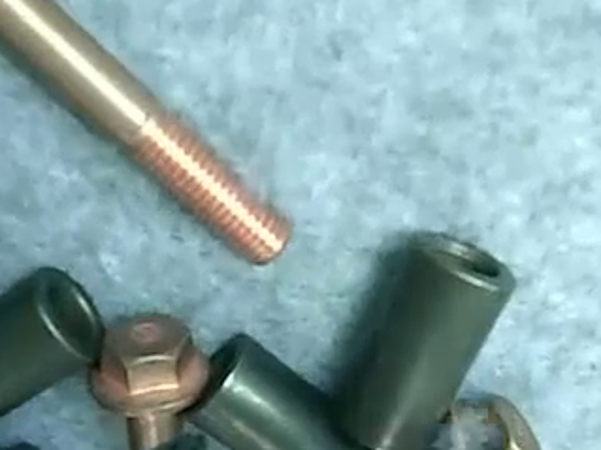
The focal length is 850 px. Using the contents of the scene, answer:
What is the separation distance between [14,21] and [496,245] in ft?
0.269

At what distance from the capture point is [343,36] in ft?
0.427

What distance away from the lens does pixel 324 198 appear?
140 mm

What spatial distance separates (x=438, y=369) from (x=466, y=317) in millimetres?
10

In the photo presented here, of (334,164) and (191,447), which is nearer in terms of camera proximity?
(191,447)

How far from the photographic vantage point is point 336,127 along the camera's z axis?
5.33 inches

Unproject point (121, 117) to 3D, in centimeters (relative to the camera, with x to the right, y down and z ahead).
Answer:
(-2.6, -1.6, 12.6)

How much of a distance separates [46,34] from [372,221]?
58 millimetres

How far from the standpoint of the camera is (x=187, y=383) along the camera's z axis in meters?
0.137

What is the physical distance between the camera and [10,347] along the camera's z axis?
134 mm

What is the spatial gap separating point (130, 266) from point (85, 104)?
0.031 m

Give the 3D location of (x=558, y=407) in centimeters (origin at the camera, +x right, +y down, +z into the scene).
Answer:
(4.7, 3.3, 15.4)

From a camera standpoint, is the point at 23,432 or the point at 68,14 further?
the point at 23,432

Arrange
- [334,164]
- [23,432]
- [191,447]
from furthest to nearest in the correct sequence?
[23,432] → [334,164] → [191,447]

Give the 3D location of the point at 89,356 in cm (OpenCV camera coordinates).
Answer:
(-3.5, 2.2, 13.7)

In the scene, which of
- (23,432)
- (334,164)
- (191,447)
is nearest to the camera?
(191,447)

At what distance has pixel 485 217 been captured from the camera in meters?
0.141

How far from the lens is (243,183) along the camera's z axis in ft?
0.443

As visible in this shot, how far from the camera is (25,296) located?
13.4 centimetres

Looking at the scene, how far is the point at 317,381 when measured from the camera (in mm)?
152

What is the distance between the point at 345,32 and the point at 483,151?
0.094ft

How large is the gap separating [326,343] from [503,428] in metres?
0.034

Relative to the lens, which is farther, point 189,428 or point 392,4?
point 189,428
